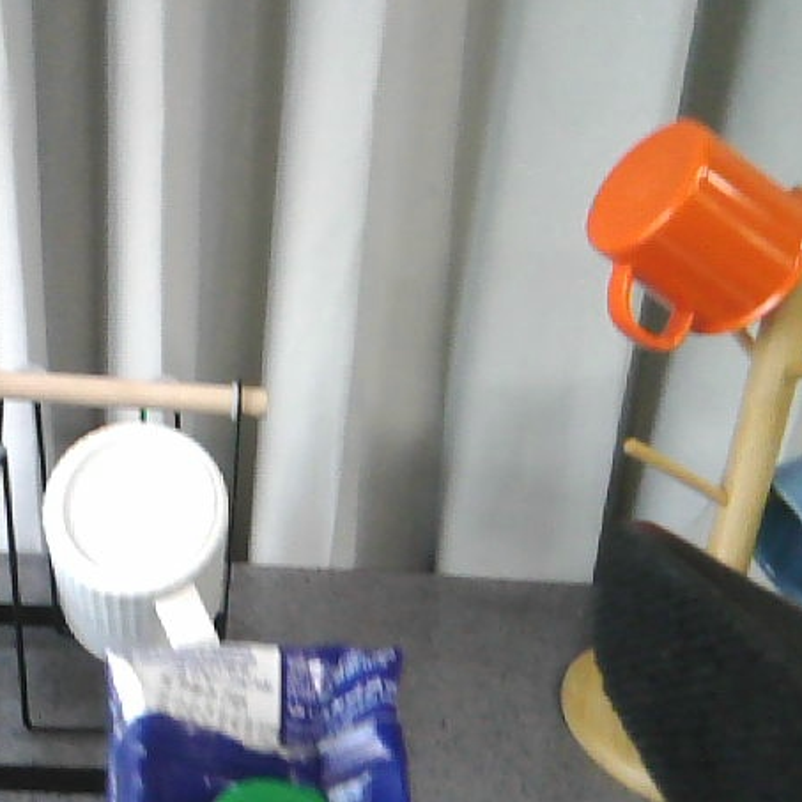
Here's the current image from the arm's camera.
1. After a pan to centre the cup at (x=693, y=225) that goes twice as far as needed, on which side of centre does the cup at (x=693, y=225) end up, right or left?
left
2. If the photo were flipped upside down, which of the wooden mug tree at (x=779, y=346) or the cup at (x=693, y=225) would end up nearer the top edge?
the wooden mug tree
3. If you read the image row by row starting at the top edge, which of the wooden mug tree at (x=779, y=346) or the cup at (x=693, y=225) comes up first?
the cup
